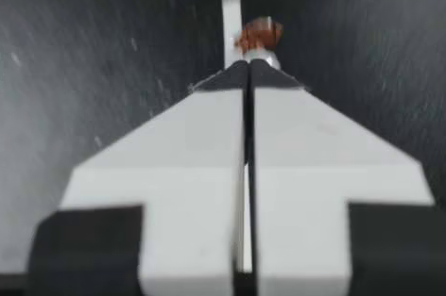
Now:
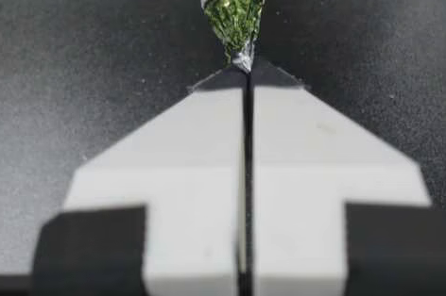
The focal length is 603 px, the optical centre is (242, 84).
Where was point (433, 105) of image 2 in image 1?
[420, 11]
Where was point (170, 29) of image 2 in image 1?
out of view
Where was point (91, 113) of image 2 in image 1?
[23, 14]
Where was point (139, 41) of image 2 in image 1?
out of view
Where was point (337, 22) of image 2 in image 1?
out of view
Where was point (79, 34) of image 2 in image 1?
out of view
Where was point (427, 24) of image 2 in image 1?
out of view
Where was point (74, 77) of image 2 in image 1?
out of view
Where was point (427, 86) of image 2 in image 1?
out of view
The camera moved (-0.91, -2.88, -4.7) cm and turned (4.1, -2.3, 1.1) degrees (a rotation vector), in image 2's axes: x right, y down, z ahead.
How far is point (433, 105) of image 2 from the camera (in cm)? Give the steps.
Same point in image 1: (420, 11)
Lens distortion: small
Without the rotation = (420, 11) rotated by (-4.1, 2.3, -1.1) degrees = (444, 50)
Disparity in y = 50 − 105 = -55 px
Pixels from centre = 50 − 84 = -34 px
Depth = (focal length × move down − pixels from centre × move ahead) / disparity = (603 × (-2.88) − (-34) × (-4.7)) / (-55) = (-1736.64 − 159.8) / (-55) = -1896.44 / (-55) = 34.5 cm
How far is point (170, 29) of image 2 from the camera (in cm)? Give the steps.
Same point in image 1: out of view, so can't triangulate
Depth by eye ≈ 37.7 cm
